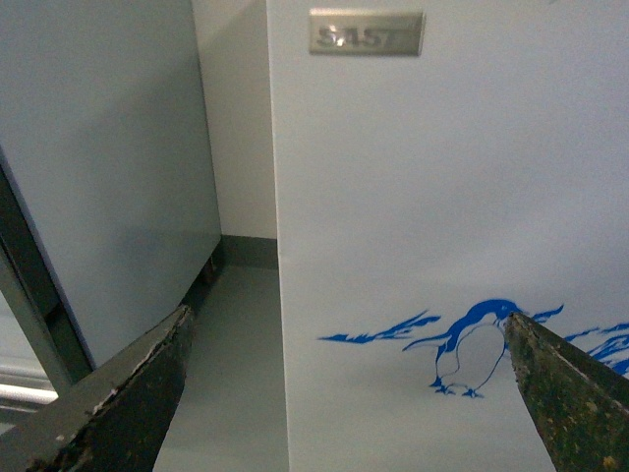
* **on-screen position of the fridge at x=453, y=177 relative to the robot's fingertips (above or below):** above
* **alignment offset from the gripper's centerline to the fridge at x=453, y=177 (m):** right: 0.092 and down: 0.032
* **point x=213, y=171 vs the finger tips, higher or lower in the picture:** higher
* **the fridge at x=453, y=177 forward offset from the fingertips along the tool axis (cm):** 18.9
